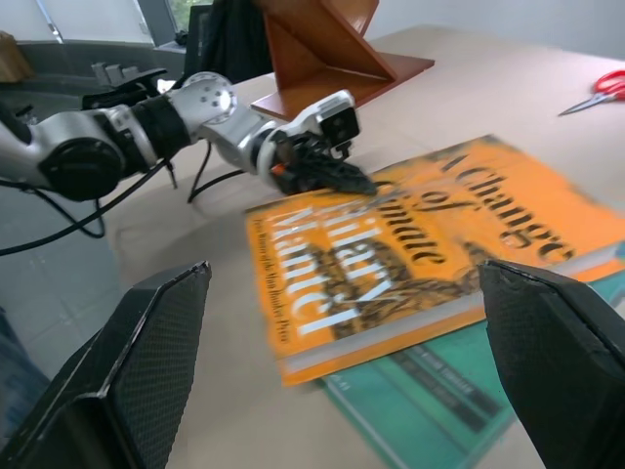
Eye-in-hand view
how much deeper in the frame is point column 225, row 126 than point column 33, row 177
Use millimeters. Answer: 81
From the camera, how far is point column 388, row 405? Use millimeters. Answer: 226
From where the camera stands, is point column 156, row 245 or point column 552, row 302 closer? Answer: point column 552, row 302
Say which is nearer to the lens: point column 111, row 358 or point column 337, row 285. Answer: point column 111, row 358
